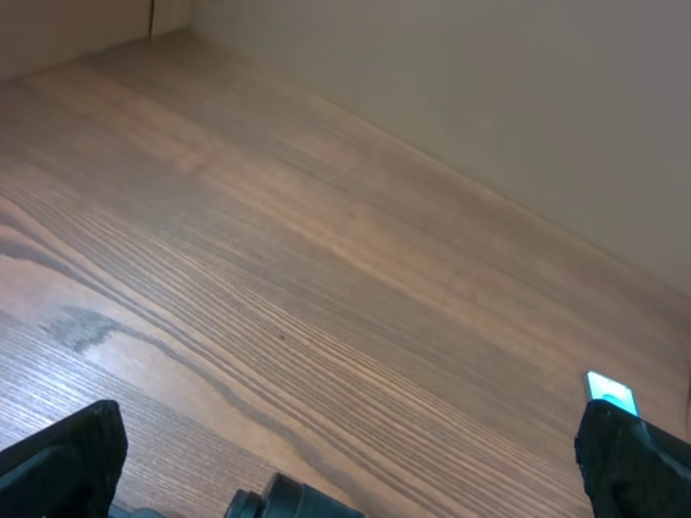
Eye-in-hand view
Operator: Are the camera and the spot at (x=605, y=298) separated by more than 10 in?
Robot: Yes.
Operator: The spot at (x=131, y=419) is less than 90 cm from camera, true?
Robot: Yes.
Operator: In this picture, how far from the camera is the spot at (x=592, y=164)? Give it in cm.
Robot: It's 78.7 cm away.
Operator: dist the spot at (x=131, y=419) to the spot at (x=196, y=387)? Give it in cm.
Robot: I'd say 5.6 cm.
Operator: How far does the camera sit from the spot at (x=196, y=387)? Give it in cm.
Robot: 41.0 cm, roughly.
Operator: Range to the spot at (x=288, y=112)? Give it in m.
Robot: Roughly 0.797 m.
